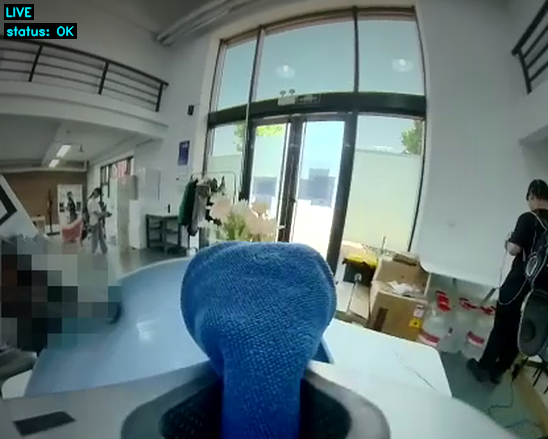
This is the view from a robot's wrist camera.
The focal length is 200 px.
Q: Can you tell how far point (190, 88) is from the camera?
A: 3.50 meters.
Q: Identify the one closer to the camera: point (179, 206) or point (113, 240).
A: Point (179, 206).
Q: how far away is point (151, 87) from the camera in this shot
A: 3.54 meters.
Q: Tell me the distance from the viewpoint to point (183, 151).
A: 3.57 meters.
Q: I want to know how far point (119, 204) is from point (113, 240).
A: 1.11 meters.
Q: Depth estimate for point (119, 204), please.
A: 3.96 meters.
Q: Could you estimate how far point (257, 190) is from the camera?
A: 3.24 meters.
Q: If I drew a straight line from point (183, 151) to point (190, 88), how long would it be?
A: 1.28 meters.
